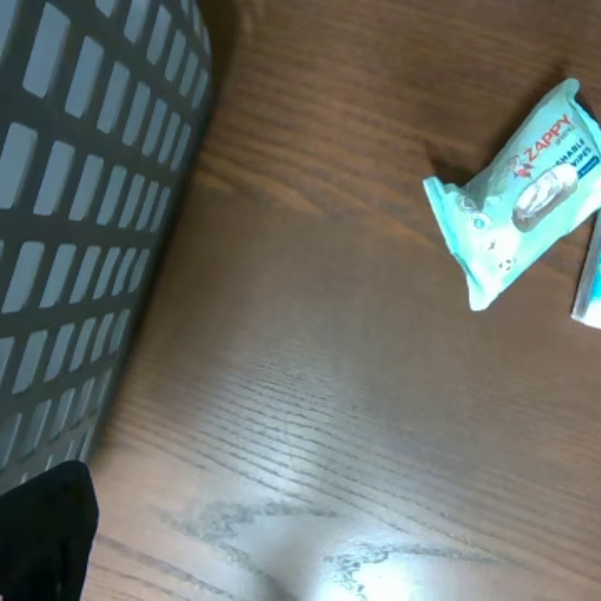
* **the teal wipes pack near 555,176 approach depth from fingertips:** 23 centimetres
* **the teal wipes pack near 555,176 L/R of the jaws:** right
